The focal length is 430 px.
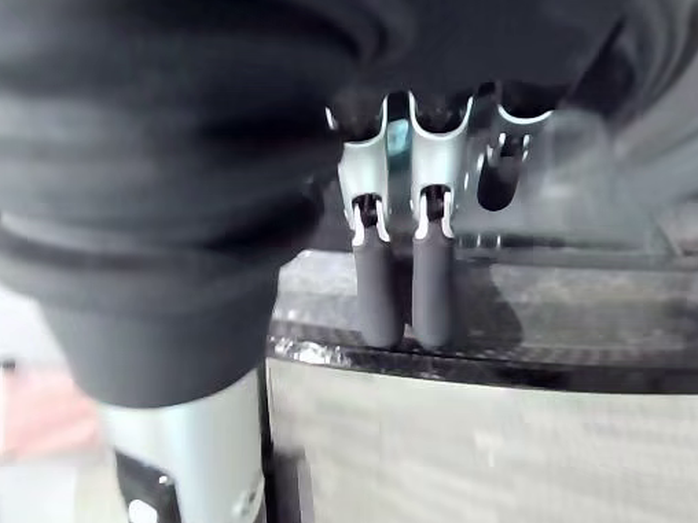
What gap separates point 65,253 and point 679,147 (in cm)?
18.0

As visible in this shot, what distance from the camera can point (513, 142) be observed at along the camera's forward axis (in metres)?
0.126

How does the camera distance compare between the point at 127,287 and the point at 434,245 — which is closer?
the point at 127,287

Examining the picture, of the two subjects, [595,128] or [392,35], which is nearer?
[392,35]

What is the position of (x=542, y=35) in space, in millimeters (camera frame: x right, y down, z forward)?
(31, -37, 72)

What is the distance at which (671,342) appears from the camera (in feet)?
0.428

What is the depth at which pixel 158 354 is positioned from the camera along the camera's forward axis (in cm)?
7.0

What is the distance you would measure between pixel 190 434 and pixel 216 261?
0.116 feet

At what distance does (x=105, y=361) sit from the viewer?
7.0 cm

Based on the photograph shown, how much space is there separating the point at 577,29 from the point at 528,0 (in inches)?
0.51

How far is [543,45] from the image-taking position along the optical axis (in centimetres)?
7.5

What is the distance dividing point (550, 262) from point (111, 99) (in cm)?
16.0

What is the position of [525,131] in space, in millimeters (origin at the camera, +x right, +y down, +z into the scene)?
(48, -35, 120)

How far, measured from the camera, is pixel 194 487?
0.082 metres

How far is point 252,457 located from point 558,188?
151mm

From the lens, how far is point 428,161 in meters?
0.131

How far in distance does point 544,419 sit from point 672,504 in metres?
0.187

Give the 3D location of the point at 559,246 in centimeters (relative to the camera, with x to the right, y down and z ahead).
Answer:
(8.8, -0.6, 18.0)

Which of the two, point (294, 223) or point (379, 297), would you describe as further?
point (379, 297)

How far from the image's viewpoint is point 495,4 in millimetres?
65

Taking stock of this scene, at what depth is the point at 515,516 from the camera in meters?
0.742
